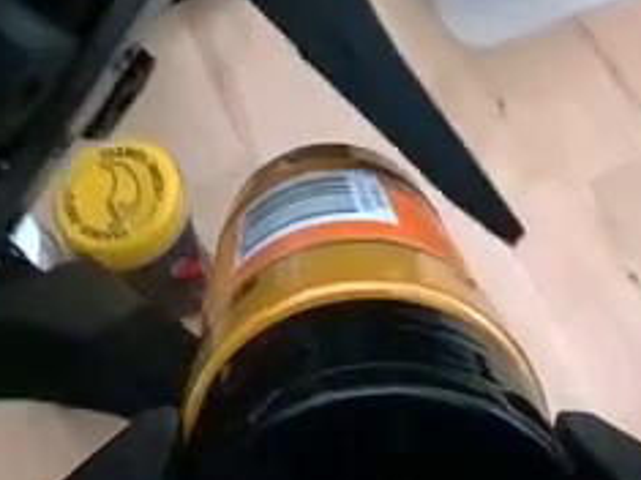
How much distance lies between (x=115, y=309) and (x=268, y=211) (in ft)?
0.167

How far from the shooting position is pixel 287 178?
16.5 centimetres

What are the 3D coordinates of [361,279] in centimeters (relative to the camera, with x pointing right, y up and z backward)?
(0.5, -0.5, -10.8)

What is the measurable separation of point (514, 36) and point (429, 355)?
403 mm

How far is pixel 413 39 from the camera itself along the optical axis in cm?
47.5

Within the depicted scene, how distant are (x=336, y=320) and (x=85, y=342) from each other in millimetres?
79

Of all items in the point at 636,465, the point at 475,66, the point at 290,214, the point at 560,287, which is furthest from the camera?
the point at 475,66

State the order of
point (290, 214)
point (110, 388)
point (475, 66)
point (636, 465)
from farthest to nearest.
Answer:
point (475, 66)
point (110, 388)
point (290, 214)
point (636, 465)

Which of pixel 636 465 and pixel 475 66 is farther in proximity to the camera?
pixel 475 66

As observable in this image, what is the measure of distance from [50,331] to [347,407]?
0.094 metres

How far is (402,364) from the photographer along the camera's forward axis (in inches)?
3.45

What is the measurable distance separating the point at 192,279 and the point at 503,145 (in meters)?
0.176

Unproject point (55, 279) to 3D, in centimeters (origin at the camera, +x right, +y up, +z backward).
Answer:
(-5.5, -0.8, -18.3)

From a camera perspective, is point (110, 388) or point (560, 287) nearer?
point (110, 388)

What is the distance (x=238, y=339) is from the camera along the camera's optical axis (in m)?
0.106

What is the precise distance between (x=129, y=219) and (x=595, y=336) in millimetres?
205

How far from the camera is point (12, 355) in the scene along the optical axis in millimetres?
160

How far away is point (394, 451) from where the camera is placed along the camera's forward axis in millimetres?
84

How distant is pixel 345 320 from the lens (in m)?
0.099

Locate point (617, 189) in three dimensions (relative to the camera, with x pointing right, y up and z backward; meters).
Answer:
(0.137, 0.023, -0.416)

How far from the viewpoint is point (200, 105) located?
0.471 metres

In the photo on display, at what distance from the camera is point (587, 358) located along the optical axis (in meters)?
0.379
